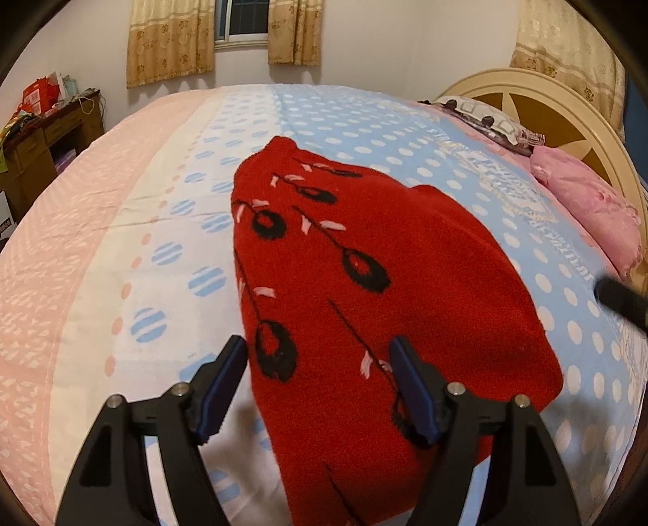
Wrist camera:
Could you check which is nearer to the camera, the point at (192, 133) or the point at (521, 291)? Should be the point at (521, 291).
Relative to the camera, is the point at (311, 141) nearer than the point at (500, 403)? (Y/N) N
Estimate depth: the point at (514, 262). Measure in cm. That's 22.5 cm.
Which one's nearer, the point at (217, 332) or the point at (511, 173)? Should be the point at (217, 332).
